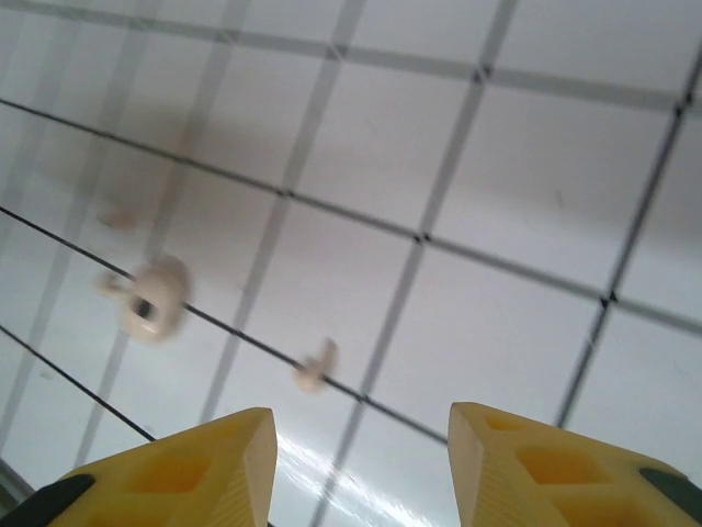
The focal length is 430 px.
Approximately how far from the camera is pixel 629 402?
203 millimetres

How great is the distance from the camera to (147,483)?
0.067 m

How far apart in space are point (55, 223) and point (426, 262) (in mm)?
339

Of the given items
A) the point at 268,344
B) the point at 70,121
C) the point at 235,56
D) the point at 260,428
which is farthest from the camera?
the point at 70,121

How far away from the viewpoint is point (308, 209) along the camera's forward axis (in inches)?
11.14

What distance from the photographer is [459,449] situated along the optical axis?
0.082 m

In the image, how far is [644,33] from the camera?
217 mm

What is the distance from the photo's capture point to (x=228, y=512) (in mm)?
63

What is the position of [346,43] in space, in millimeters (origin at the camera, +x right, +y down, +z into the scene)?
(-3, -149, 285)

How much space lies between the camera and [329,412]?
262mm

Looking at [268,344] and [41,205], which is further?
[41,205]

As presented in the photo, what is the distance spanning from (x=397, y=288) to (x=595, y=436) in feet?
0.404

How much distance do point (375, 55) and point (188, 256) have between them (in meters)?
0.191

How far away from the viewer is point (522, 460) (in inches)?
2.62

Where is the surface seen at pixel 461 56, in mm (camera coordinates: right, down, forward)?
(65, -124, 253)

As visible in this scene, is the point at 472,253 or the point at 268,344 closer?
the point at 472,253

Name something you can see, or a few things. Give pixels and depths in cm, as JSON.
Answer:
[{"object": "larger pale blob", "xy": [148, 305], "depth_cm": 29.9}, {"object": "small pale bud", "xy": [316, 367], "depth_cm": 26.8}]

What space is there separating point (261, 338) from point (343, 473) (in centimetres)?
9.8
